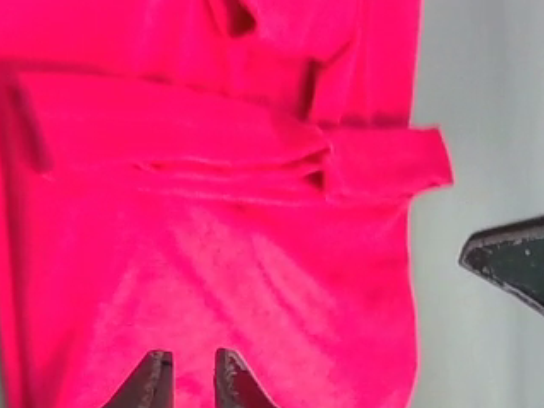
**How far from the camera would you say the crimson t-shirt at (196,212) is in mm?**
243 mm

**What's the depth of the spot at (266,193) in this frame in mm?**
262 mm

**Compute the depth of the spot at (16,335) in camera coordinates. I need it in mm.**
205 mm

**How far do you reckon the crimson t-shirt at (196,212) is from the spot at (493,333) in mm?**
323 mm

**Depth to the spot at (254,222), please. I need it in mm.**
268 mm

